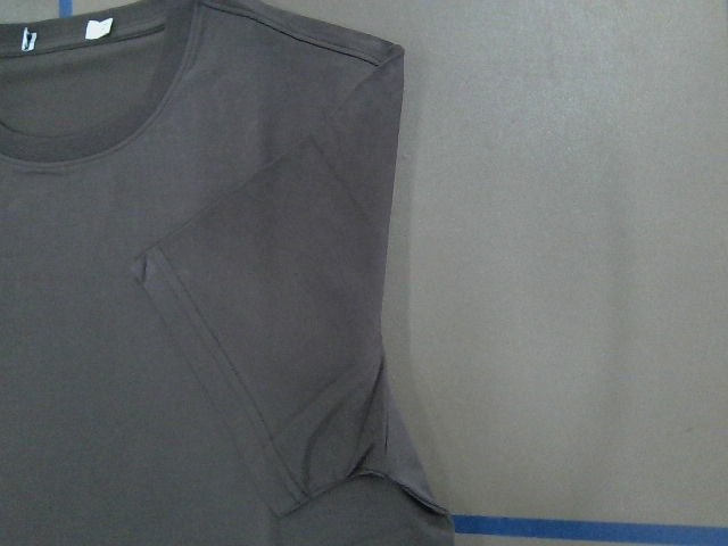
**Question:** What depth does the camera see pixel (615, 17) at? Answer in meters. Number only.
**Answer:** 0.282

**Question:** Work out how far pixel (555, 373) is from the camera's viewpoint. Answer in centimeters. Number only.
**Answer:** 27.7

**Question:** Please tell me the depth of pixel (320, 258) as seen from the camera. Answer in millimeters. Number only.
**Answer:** 305

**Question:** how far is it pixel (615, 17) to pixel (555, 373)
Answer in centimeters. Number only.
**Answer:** 19.4

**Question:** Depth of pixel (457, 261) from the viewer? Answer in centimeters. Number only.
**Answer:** 29.1

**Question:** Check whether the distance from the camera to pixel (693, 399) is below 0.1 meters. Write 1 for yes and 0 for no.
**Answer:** 0

